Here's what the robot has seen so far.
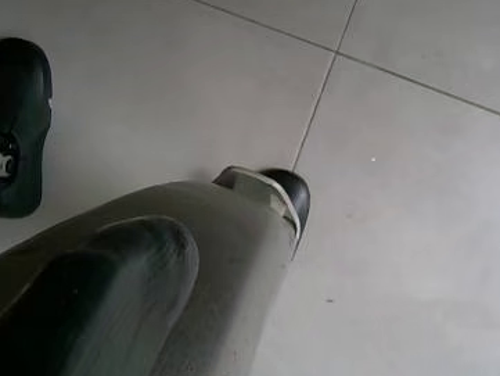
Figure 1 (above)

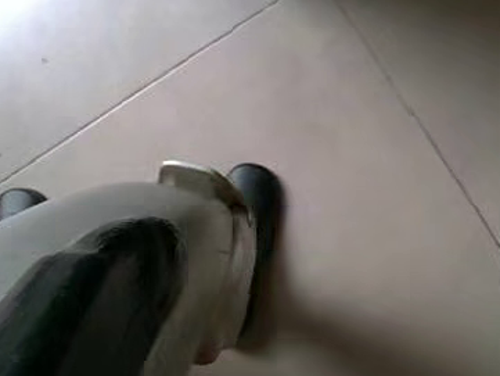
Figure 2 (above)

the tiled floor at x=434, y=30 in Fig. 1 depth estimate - 58.9 centimeters.
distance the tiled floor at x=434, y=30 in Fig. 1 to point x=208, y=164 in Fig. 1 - 28.8 centimeters.
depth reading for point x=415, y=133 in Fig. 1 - 60.3 centimeters.
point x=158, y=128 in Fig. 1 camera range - 63.7 centimeters.
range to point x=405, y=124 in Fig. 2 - 62.3 centimeters.
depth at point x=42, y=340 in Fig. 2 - 6.8 centimeters.
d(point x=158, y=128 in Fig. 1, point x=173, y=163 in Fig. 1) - 4.2 centimeters.
